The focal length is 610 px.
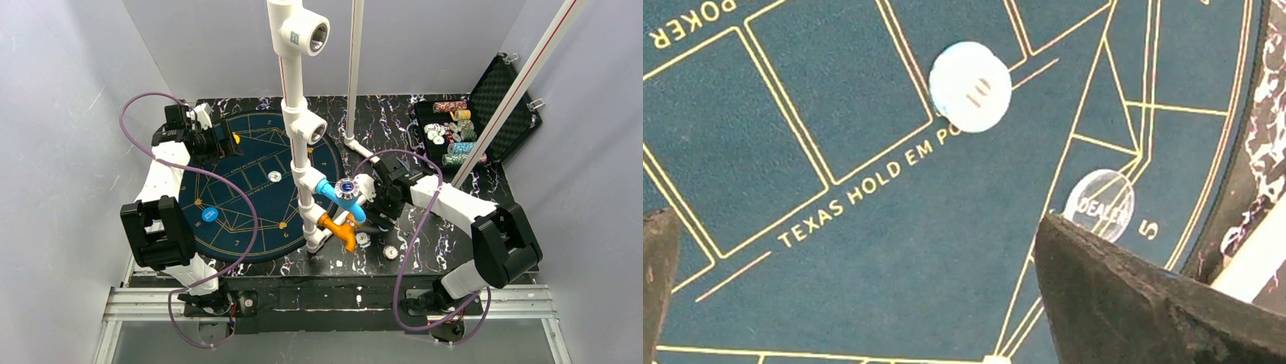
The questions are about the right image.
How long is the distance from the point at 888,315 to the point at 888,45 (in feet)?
0.471

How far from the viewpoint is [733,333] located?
281 mm

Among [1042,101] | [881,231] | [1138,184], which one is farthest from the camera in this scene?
[1138,184]

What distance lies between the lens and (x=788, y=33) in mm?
254

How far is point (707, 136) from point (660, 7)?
0.186ft

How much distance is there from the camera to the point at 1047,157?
0.355 meters

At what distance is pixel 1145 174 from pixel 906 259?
16.9 cm

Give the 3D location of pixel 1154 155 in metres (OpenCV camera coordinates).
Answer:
(0.117, -0.017, 0.403)

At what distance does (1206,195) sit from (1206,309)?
371 mm

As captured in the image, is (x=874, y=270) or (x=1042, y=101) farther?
(x=1042, y=101)

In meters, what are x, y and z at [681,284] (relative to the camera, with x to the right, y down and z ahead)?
(-0.128, 0.047, 0.259)

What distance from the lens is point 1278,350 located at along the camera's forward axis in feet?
0.240

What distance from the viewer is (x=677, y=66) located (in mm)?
232

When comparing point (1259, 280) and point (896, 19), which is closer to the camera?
point (896, 19)

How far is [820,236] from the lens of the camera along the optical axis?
291mm

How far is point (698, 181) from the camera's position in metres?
0.251

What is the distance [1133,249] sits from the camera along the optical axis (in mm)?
416

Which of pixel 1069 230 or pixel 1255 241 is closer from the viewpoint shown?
pixel 1069 230

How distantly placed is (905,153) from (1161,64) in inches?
6.88

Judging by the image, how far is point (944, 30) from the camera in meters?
0.296

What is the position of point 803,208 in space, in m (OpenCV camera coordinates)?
(-0.077, 0.013, 0.282)

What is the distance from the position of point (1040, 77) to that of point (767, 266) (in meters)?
0.174

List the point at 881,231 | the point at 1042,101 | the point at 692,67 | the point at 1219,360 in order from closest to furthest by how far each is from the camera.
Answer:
the point at 1219,360, the point at 692,67, the point at 881,231, the point at 1042,101
